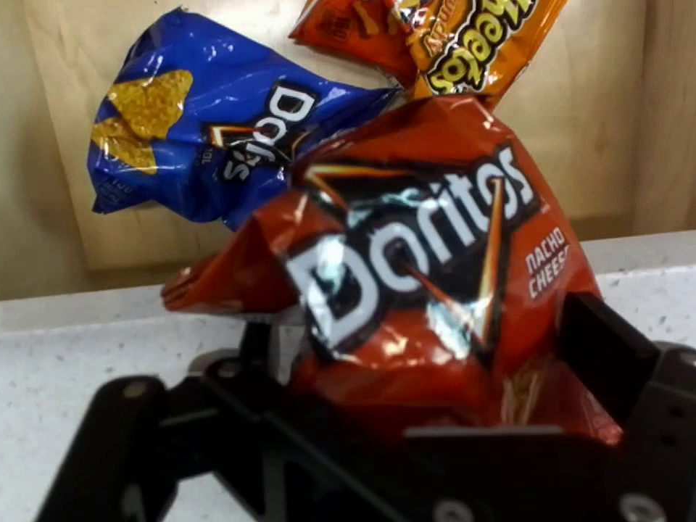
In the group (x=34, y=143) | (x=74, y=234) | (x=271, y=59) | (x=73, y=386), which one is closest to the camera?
(x=73, y=386)

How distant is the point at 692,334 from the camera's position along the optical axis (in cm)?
18.5

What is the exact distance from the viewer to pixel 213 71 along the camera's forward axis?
0.834 ft

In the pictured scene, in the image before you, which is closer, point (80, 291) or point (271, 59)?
point (271, 59)

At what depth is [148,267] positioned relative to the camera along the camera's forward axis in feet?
1.09

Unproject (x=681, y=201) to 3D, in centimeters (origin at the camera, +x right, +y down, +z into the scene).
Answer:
(17.1, -3.0, 28.1)

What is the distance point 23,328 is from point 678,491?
0.636ft

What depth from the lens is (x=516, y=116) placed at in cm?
31.2

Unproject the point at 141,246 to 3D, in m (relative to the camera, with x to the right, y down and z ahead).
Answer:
(-0.132, -0.009, 0.330)

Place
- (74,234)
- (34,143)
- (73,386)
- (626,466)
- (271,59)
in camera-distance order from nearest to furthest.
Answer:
(626,466), (73,386), (271,59), (34,143), (74,234)

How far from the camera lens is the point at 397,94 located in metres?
0.27

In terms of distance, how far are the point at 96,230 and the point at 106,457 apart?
0.27m

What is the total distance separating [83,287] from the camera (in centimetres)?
32.5

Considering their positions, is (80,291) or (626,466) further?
(80,291)

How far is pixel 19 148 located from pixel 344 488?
275 mm

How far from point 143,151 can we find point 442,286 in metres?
0.19

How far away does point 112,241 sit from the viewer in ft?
1.08

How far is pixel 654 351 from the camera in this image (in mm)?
122

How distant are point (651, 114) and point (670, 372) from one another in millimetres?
242

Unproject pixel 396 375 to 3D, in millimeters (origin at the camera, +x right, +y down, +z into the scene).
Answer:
(10, 23, 109)

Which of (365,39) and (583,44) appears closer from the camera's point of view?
(365,39)

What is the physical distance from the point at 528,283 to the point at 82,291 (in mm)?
283

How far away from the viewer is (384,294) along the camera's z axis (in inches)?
4.37
